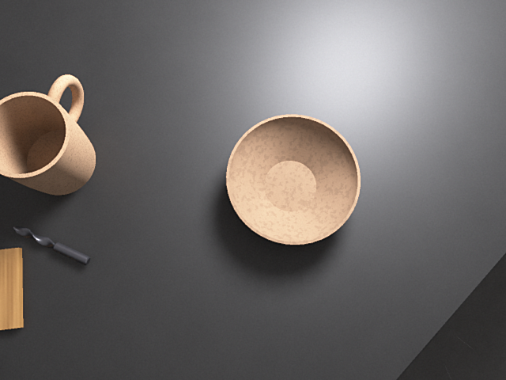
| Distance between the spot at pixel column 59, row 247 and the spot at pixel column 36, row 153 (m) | 0.092 metres |
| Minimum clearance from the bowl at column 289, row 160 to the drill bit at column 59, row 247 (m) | 0.135 metres |
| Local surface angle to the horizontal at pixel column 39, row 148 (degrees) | 0 degrees |
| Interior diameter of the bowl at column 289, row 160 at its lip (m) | 0.110 metres |
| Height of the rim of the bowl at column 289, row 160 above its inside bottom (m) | 0.031 metres |
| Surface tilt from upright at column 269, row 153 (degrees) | 52 degrees |
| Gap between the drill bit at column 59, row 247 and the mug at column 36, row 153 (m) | 0.034 metres |
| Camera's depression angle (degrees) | 77 degrees |
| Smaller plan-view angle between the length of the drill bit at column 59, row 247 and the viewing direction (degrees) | 70 degrees |
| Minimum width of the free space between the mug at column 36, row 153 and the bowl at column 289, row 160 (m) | 0.122 metres |
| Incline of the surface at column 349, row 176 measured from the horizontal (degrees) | 51 degrees |
